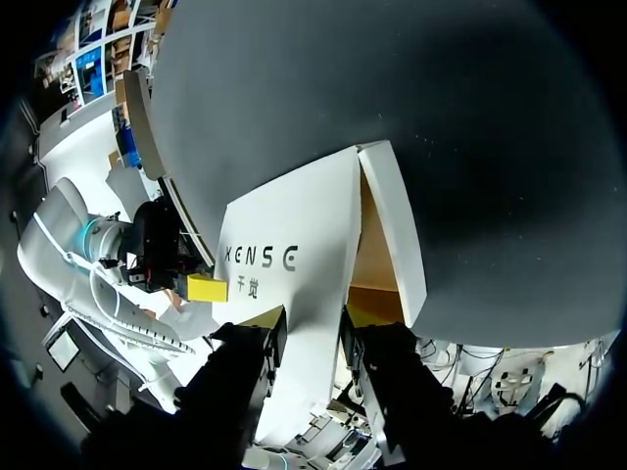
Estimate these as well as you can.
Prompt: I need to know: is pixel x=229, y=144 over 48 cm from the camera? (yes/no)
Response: no

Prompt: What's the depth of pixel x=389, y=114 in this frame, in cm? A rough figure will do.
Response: I'd say 11 cm.

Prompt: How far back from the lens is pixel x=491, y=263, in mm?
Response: Maybe 109 mm.

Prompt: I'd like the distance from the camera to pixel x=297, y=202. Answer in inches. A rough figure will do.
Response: Pixel x=297, y=202 sits about 5 in away.

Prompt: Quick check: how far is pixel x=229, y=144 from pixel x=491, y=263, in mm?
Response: My estimate is 313 mm.

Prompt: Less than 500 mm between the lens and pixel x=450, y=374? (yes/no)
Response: no

